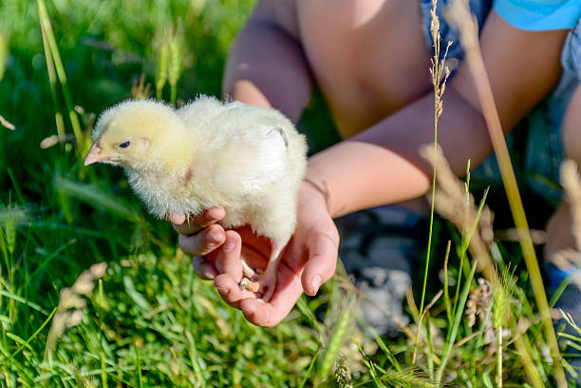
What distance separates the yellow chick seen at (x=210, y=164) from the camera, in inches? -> 18.1 inches
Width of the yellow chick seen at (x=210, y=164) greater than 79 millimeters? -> No
